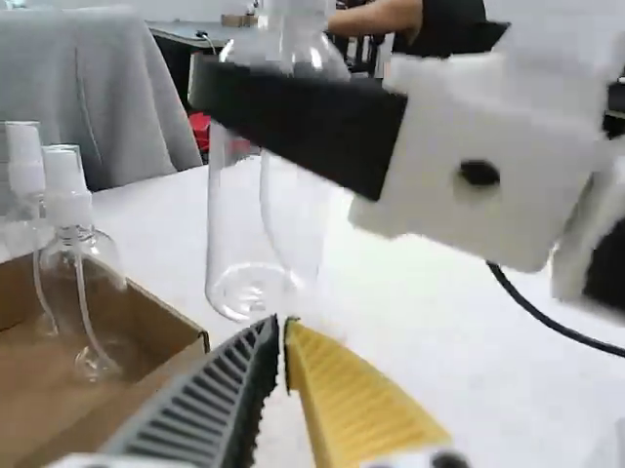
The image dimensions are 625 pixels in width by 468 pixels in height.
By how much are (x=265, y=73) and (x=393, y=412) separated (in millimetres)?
74

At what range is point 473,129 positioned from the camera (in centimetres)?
7.9

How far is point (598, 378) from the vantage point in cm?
29.3

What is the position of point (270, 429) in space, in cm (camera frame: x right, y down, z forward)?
(-2.6, 11.5, 26.3)

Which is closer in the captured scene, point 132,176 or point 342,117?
point 342,117

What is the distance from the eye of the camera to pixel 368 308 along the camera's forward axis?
35.5 centimetres

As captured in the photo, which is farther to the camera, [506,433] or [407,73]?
[506,433]

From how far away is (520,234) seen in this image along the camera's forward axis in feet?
0.273

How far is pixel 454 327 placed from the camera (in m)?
0.337

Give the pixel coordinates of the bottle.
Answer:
(258,244)

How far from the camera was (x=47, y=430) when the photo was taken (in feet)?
0.880

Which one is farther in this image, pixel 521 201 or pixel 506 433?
pixel 506 433

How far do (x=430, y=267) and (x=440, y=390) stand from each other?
13.7 cm

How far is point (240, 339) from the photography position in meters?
0.115

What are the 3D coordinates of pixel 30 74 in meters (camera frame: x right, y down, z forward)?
(-0.290, -0.166, 0.451)

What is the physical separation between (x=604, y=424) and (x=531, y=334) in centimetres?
7.7

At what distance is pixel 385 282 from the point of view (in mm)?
385

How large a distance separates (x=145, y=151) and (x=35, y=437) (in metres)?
0.407
